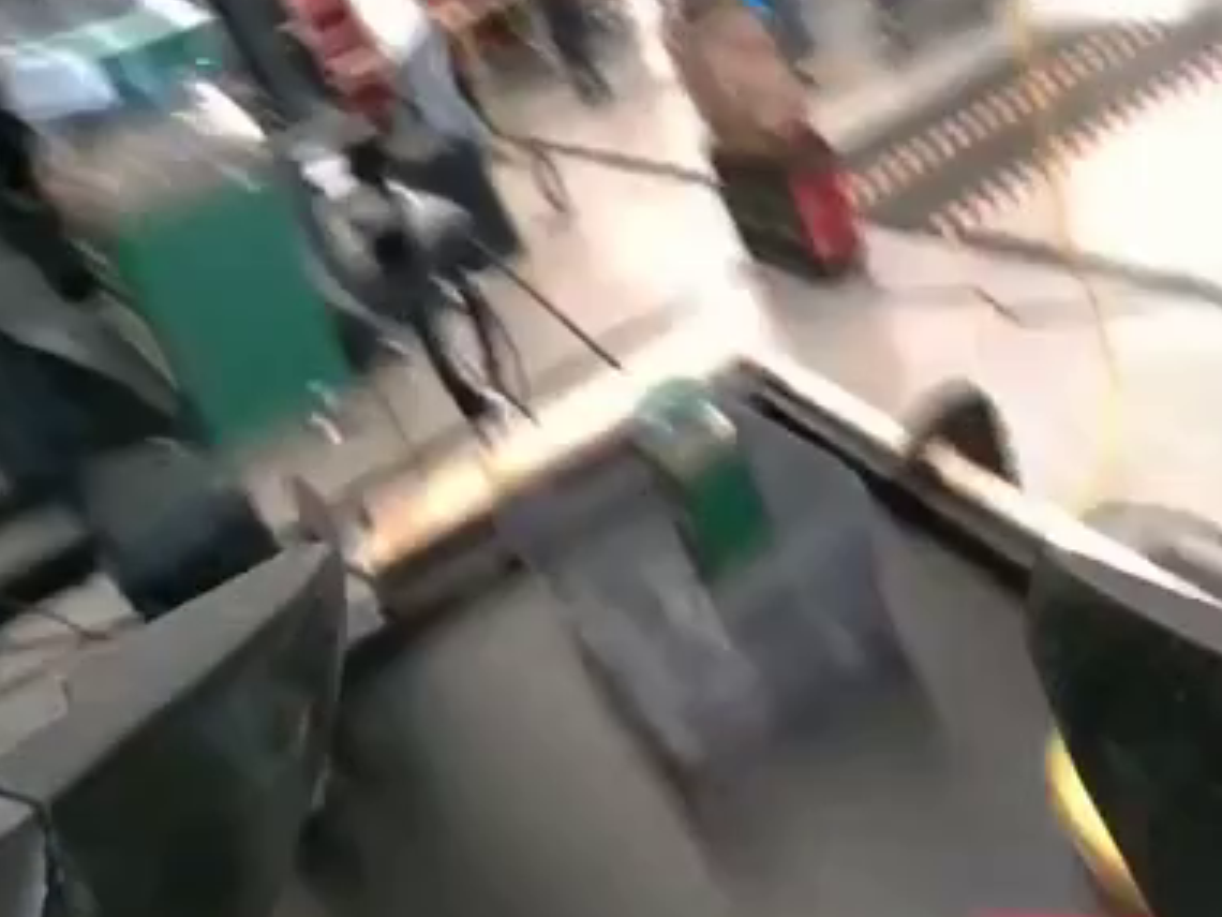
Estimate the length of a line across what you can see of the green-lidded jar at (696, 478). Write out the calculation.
True span: about 4.4 cm
Edges: (670, 492), (745, 455)
Span in the image = sqrt((745 - 670)^2 + (492 - 455)^2) = 84 px
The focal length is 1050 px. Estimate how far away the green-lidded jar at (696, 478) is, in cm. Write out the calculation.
Depth = focal length * true span / span in the image = 1050 * 4.4 / 84 = 55.0 cm
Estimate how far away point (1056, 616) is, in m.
0.102
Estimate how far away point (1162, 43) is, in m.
3.167
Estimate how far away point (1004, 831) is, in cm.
38.9
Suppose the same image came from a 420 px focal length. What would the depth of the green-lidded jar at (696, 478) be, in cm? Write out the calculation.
Depth = focal length * true span / span in the image = 420 * 4.4 / 84 = 22.0 cm
